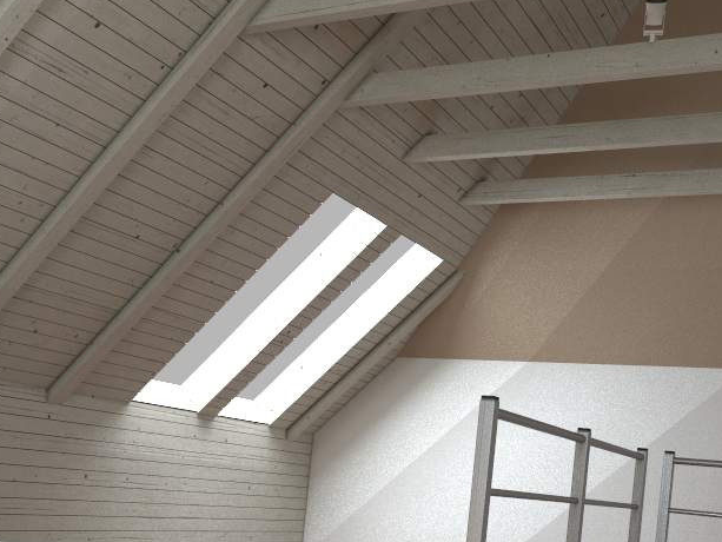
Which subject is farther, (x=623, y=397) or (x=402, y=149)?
(x=623, y=397)

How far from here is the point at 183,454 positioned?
15.2ft

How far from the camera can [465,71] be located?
3451 millimetres

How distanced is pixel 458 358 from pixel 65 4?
3167mm

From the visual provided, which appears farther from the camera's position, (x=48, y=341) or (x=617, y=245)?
(x=617, y=245)

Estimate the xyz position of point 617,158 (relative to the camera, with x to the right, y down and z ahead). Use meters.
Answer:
(1.09, -0.46, 4.66)

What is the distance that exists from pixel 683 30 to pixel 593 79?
4.19 feet

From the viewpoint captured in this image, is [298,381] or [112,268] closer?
[112,268]

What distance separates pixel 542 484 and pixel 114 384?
7.21ft

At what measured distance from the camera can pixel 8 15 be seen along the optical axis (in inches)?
103

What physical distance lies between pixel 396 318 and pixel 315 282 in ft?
2.47

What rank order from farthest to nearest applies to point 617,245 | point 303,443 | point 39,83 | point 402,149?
point 303,443 → point 617,245 → point 402,149 → point 39,83

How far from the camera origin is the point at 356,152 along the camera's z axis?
156 inches

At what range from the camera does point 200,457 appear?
4744 millimetres

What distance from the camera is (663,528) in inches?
137

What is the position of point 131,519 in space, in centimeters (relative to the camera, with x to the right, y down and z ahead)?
(-98, 105, 429)

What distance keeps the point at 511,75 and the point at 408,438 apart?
254 centimetres

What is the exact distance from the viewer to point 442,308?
5336 millimetres

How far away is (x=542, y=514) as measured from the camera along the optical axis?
5.04 meters

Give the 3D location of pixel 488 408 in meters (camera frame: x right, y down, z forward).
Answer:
(0.27, 0.29, 2.16)

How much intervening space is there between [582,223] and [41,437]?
2561 mm

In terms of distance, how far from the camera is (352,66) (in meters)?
3.56

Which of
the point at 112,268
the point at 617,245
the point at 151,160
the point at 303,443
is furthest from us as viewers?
the point at 303,443
